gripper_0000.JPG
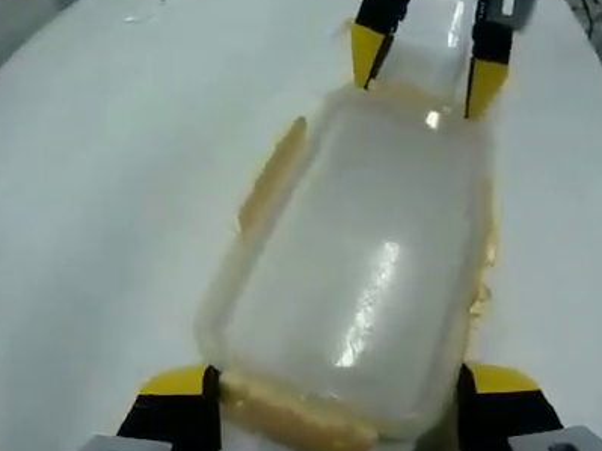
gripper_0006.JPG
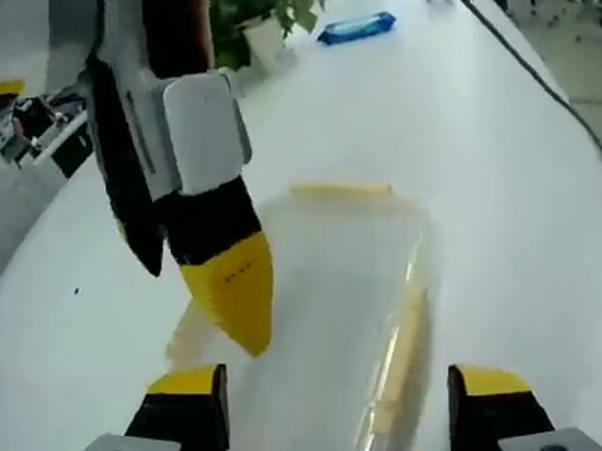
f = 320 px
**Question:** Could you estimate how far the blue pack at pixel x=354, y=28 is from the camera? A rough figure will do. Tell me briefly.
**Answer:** 61 cm.

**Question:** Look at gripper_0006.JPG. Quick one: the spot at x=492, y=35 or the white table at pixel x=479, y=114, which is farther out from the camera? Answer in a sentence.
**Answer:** The farther one is the spot at x=492, y=35.

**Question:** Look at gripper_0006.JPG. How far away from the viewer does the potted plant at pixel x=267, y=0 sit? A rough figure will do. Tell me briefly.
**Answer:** About 53 cm.

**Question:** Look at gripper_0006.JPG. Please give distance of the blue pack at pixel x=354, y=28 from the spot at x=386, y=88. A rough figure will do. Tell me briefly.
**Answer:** 32 cm or so.

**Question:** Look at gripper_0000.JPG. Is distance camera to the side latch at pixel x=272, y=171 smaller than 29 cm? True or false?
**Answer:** true

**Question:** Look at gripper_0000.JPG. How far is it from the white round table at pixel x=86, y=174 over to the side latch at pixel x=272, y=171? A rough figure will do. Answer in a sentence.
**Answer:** That's roughly 15 cm.

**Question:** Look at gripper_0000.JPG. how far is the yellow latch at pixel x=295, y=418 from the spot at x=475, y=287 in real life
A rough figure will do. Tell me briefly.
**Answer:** Just about 10 cm.

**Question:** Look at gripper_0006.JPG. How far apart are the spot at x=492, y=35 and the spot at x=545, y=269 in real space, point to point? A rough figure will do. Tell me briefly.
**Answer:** Just about 51 cm.

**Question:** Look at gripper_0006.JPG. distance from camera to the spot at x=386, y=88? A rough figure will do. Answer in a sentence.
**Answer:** It's 41 cm away.

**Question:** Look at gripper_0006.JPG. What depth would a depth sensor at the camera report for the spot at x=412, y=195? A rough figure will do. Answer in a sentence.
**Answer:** It's roughly 26 cm from the lens.

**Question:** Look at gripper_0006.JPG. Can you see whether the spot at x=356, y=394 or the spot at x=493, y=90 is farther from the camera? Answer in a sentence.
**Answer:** I think the spot at x=493, y=90.

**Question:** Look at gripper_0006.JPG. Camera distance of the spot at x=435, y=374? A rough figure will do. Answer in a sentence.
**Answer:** That's 16 cm.

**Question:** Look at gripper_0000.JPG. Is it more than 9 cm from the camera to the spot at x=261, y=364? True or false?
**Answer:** true

